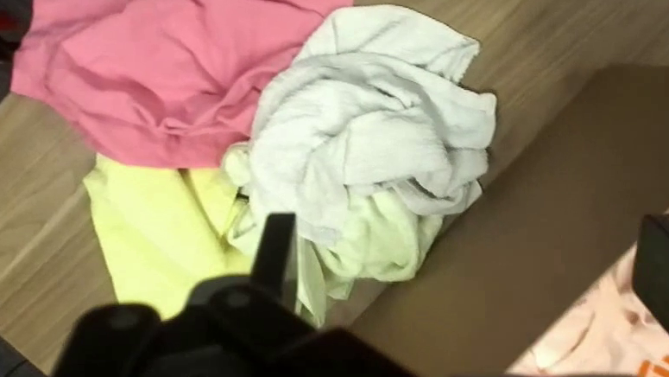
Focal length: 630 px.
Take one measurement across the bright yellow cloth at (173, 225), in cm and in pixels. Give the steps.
True span ≈ 13.9 cm
Edges: (101, 244), (237, 210)
Span in pixels = √((237 − 101)² + (244 − 210)²) = 140 px
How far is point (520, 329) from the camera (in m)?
0.38
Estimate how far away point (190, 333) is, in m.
0.11
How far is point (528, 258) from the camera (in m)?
0.44
